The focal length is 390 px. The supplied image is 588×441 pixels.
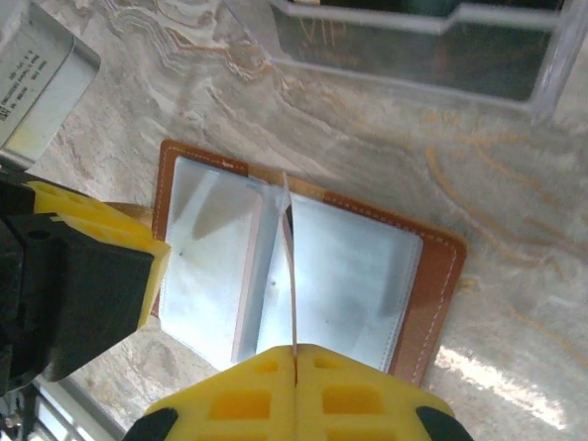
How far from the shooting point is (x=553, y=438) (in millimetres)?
131

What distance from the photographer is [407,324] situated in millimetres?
138

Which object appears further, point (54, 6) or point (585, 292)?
point (54, 6)

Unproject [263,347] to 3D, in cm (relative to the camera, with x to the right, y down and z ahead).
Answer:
(-1.4, 5.8, 17.7)

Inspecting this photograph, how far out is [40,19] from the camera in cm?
9.5

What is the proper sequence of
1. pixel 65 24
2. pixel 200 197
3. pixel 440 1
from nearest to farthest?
1. pixel 440 1
2. pixel 200 197
3. pixel 65 24

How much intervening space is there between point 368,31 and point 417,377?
12.1cm

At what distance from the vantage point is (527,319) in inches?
5.13

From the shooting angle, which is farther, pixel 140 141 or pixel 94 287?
pixel 140 141

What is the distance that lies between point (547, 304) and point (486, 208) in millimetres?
37

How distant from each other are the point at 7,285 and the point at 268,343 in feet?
0.338

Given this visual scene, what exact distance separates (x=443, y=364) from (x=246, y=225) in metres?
0.098

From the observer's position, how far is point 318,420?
0.197 feet

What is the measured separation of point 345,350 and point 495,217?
0.075 m

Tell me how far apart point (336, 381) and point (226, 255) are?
11.7cm

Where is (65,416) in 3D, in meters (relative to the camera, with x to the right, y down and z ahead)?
(-0.190, 0.163, 0.318)

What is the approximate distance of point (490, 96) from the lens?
0.125 meters

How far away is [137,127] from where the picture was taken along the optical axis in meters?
0.221

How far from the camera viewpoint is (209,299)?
0.631ft

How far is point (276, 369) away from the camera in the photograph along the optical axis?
8.0 centimetres

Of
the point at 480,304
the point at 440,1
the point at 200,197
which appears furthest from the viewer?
the point at 200,197

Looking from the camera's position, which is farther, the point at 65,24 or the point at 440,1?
the point at 65,24

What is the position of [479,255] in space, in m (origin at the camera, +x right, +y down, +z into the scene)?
(0.065, 0.012, 0.135)
